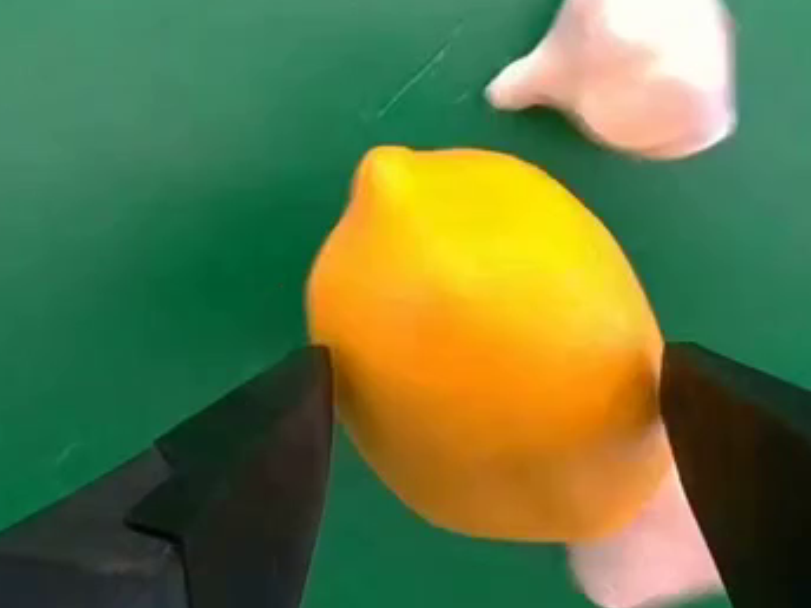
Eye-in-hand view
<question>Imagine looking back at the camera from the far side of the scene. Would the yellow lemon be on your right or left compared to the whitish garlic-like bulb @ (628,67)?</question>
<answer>right</answer>
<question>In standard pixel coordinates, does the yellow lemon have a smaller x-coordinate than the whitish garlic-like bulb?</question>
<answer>yes</answer>
